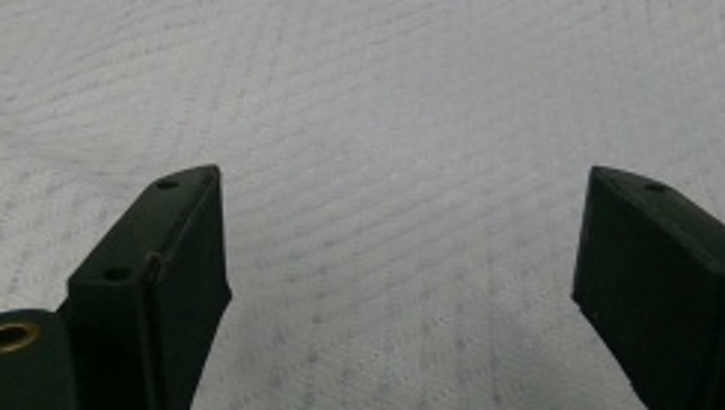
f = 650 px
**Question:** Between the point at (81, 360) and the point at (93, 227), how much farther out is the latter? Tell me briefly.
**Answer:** 6.5 centimeters more distance.

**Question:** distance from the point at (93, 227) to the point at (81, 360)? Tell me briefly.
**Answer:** Around 7.1 centimeters, point to point.

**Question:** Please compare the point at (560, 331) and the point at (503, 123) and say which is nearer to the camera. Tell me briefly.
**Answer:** The point at (560, 331) is nearer the lens.

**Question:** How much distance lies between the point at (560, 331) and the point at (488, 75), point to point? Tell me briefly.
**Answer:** approx 7.0 centimeters

